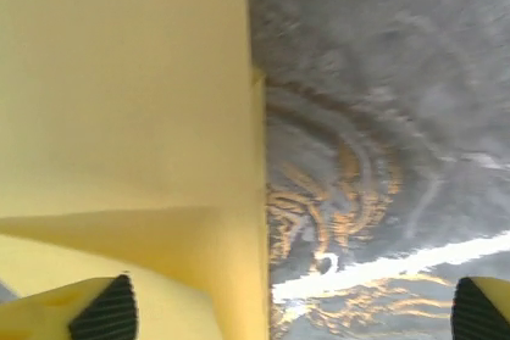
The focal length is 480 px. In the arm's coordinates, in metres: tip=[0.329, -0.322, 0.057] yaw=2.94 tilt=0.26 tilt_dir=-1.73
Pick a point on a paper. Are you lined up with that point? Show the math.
Paper: at (75, 39)
Spot straight below the gripper: (295, 224)
Error right in the picture ~ -0.055 m
Error up in the picture ~ 0.051 m
Picture right, in the arm's axes = (cos(yaw), sin(yaw)) = (cos(2.94), sin(2.94)) = (-0.980, 0.200)
Picture up, in the arm's axes = (-sin(yaw), cos(yaw)) = (-0.200, -0.980)
Move = error right * picture right + error up * picture up = -0.055 * (-0.980, 0.200) + 0.051 * (-0.200, -0.980) = (0.044, -0.061) m
New position = tip + move = (0.329, -0.322) + (0.044, -0.061) = (0.373, -0.383) m
Length of the move = sqrt(0.044**2 + (-0.061)**2) = 0.075 m
Lined up (within 0.02 m)? 0.075 >= 0.02, so no
